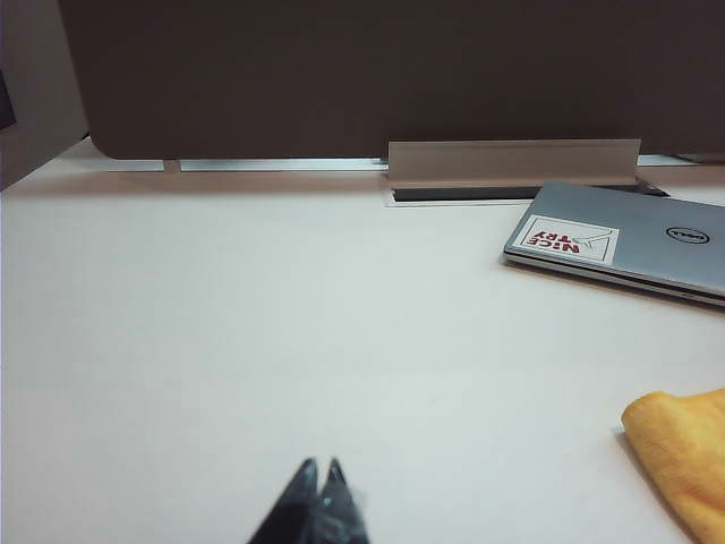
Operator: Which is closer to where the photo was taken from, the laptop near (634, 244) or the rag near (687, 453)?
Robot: The rag.
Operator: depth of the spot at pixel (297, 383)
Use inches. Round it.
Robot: 14 in.
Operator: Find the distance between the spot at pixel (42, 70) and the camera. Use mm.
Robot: 2824 mm.
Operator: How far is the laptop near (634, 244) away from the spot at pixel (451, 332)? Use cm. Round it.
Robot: 24 cm.
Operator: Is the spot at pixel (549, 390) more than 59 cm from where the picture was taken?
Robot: Nope.
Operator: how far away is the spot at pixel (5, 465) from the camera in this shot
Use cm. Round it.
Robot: 29 cm.
